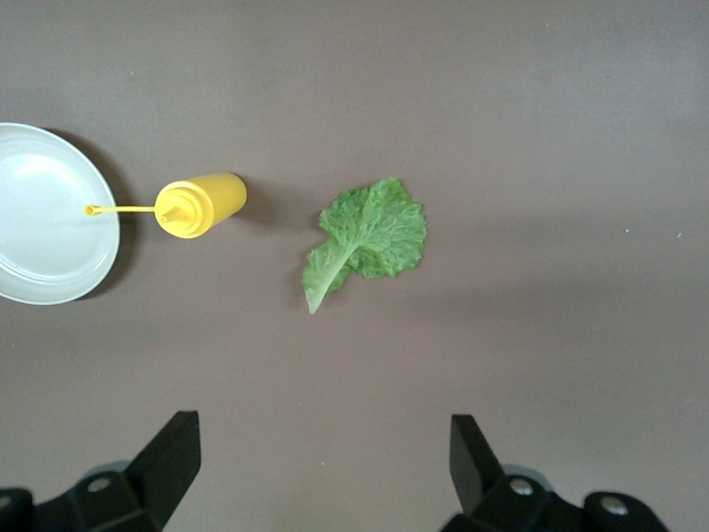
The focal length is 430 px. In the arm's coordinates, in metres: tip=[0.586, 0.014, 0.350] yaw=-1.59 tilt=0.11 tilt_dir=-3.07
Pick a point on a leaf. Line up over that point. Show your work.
Leaf: at (374, 224)
Going straight down, the gripper lands at: (341, 254)
Gap right in the picture ≈ 0.038 m
Gap up in the picture ≈ 0.033 m
Picture right, in the arm's axes = (cos(yaw), sin(yaw)) = (cos(-1.59), sin(-1.59)) = (-0.019, -1.000)
Picture up, in the arm's axes = (-sin(yaw), cos(yaw)) = (1.000, -0.019)
Move = gap right * picture right + gap up * picture up = 0.038 * (-0.019, -1.000) + 0.033 * (1.000, -0.019) = (0.032, -0.039) m
Target = tip + move = (0.586, 0.014) + (0.032, -0.039) = (0.618, -0.025) m
Length of the move = sqrt(0.032^2 + (-0.039)^2) = 0.050 m
Lined up already (within 0.02 m)? 0.050 >= 0.02, so no
